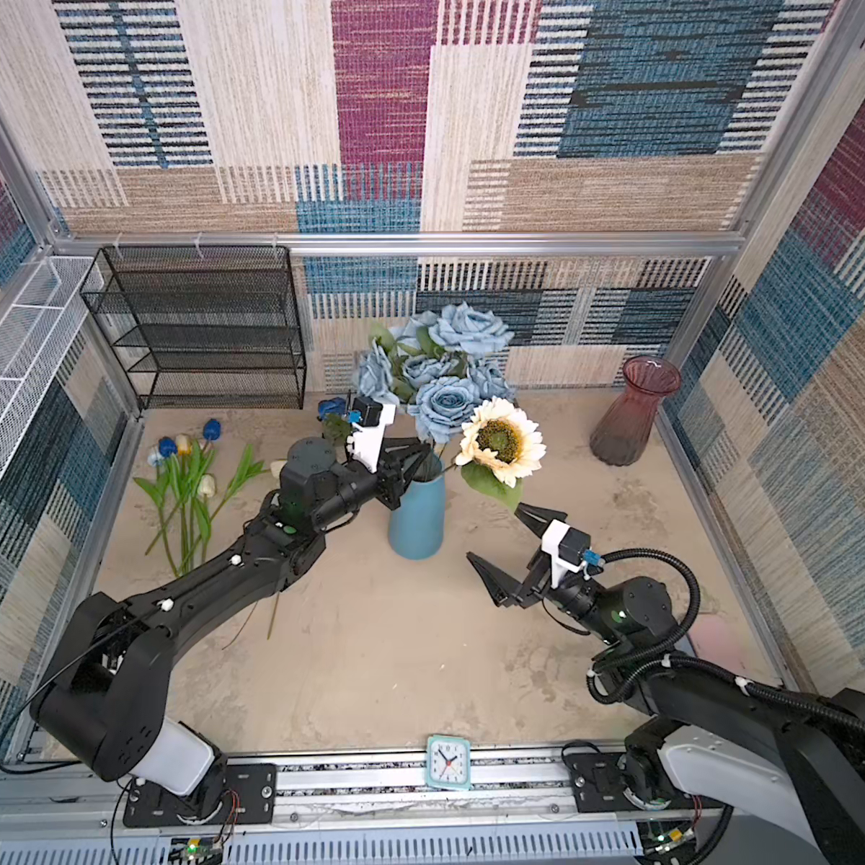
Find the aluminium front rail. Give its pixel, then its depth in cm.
(453, 803), 74.2 cm
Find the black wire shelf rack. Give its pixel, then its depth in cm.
(187, 326), 112.2 cm
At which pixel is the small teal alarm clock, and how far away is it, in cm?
(447, 758), 75.8 cm
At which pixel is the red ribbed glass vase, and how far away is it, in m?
(620, 434), 1.050 m
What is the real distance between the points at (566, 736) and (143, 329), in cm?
104.0
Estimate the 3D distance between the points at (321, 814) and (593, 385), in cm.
103.2
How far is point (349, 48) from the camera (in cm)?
75.2
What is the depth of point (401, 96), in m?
0.804
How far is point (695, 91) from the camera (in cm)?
81.7
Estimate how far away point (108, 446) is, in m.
1.168
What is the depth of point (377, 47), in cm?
75.1
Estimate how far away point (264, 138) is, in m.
0.845
